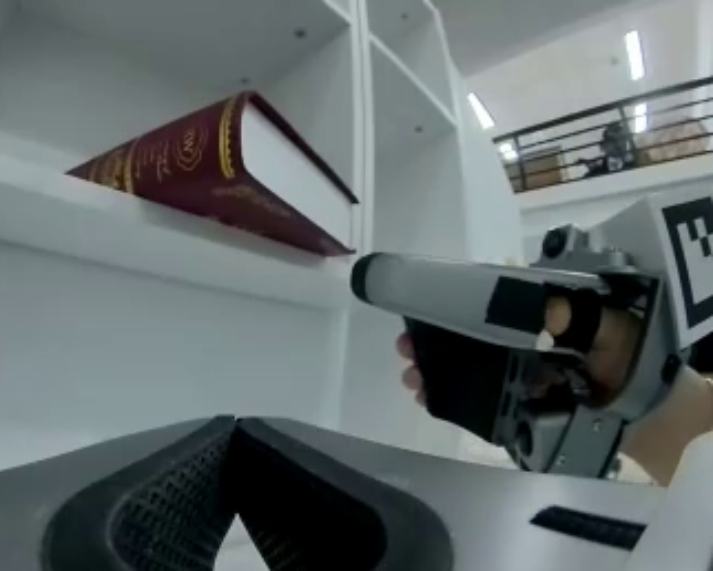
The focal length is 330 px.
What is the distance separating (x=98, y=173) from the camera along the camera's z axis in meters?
0.16

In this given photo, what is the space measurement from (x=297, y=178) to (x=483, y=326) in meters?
0.12

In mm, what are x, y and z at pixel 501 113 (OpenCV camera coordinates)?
(2056, -2191, 4342)

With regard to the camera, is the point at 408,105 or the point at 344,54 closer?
the point at 344,54

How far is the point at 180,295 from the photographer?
15.68 inches

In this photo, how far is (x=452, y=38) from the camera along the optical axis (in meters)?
3.41

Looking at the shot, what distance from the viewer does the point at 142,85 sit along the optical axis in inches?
13.83

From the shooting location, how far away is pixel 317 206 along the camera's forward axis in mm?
213

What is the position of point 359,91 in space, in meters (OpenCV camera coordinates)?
(0.015, -0.214, 0.352)

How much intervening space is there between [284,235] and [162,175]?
96 mm

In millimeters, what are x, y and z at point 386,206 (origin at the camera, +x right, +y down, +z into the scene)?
(59, -145, 642)

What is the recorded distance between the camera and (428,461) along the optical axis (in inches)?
3.43

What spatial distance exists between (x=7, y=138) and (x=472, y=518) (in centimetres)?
48.5

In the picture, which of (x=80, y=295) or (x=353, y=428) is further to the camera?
(x=353, y=428)

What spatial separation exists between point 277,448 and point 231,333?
1.355 feet

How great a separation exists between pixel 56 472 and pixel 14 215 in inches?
8.47

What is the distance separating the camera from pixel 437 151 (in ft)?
1.96

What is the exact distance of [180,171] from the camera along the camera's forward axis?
144 mm

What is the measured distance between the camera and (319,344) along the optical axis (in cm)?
61.9

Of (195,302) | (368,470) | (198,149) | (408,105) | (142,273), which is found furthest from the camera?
(408,105)

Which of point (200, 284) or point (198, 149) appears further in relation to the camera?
point (200, 284)

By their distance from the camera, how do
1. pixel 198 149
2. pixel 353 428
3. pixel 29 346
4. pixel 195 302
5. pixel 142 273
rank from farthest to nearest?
pixel 353 428 > pixel 195 302 > pixel 142 273 > pixel 29 346 > pixel 198 149

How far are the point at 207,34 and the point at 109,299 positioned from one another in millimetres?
373
